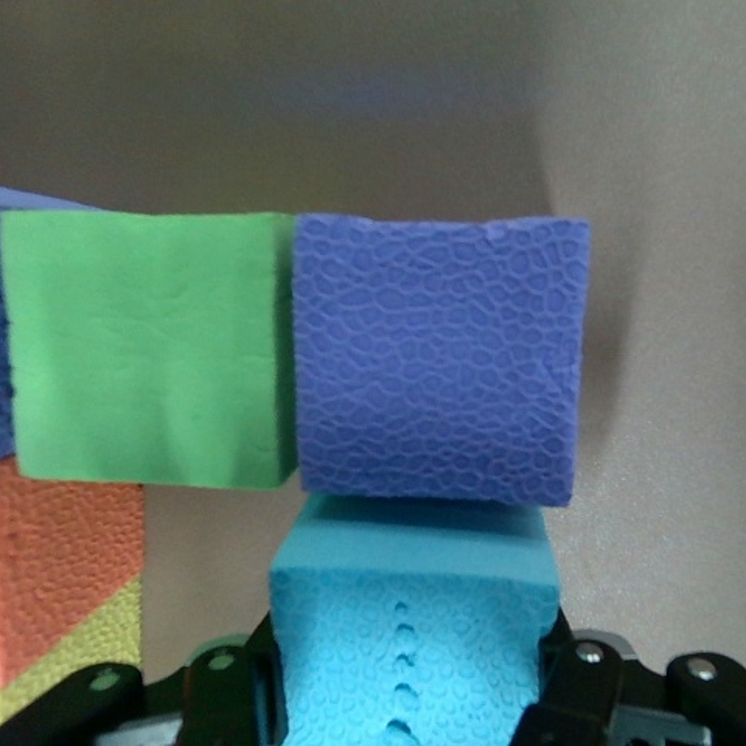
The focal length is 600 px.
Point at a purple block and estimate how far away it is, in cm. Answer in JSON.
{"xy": [440, 356], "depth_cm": 11.9}
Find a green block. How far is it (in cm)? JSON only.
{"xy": [146, 350], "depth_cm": 12.4}
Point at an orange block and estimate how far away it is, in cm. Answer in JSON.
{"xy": [39, 568], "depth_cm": 15.4}
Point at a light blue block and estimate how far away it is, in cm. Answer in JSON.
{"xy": [411, 630], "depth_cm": 12.1}
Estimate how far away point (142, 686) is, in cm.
11.1
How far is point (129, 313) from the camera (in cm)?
12.2
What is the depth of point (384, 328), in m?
0.119
